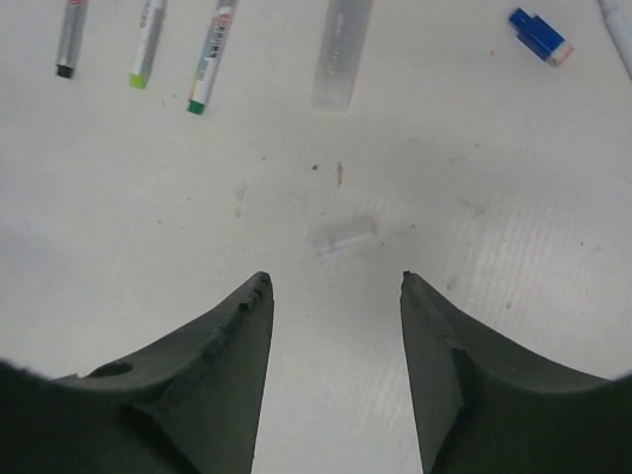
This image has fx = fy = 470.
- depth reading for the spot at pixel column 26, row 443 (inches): 1.5
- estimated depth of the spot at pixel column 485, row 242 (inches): 10.9
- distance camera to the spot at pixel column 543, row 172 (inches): 10.5
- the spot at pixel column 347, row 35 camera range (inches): 10.8
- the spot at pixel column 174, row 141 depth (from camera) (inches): 12.6
